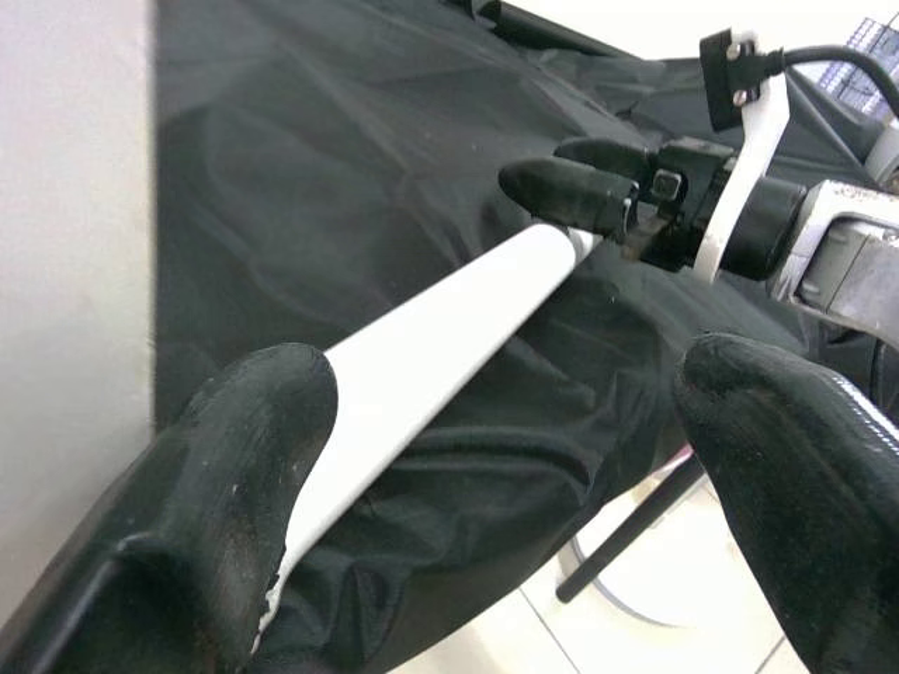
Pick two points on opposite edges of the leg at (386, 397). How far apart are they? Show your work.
Physical size ≈ 3.5 cm
Edge pixels: (330, 349), (421, 428)
Size in pixels = √((421 - 330)² + (428 - 349)²) = 121 px
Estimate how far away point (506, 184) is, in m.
0.292
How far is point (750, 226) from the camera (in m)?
0.246
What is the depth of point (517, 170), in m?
0.284
